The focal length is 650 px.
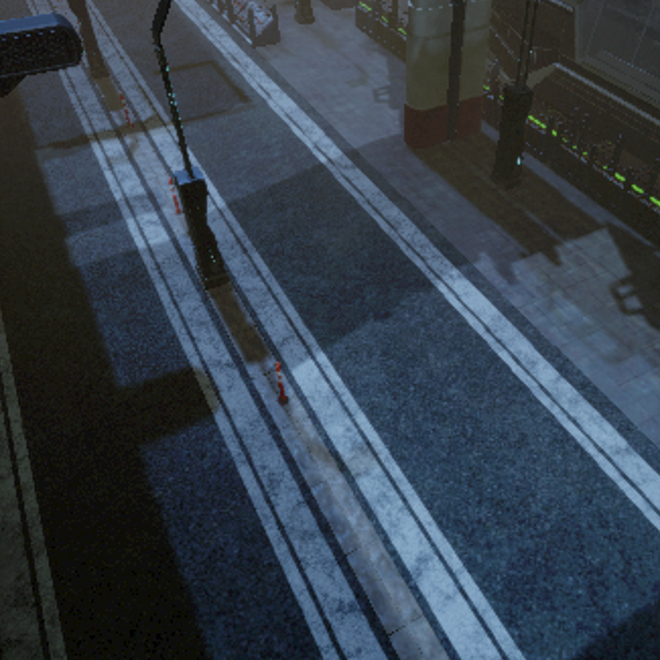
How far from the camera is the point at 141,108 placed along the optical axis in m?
19.6

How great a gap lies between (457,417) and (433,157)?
8.52 m

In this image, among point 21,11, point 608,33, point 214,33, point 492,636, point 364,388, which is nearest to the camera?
point 492,636

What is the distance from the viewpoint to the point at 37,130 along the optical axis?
1888 centimetres

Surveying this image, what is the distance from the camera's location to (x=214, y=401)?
38.1ft

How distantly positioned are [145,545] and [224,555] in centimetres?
117

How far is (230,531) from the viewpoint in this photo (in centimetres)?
986

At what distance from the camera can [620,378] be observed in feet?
36.8

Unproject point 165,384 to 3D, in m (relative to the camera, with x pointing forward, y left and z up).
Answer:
(11.96, 2.83, -0.95)

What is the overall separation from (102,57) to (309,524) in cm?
1878

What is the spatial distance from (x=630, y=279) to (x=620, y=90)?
5.13 m

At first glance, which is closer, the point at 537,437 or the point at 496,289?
the point at 537,437

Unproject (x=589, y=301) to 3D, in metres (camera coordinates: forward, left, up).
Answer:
(12.67, -5.32, 0.59)

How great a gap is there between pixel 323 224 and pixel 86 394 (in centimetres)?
625

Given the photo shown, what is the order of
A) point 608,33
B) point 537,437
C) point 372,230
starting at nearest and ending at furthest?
1. point 537,437
2. point 372,230
3. point 608,33

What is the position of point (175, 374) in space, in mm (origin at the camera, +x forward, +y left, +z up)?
(12113, 2692, -778)

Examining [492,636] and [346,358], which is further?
[346,358]

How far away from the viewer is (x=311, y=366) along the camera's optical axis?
12002 millimetres

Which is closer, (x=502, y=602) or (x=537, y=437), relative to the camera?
(x=502, y=602)

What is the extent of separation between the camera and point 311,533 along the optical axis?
973 centimetres

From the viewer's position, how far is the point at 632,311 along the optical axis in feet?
40.6

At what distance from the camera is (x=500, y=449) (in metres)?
10.4

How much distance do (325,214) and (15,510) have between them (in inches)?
340
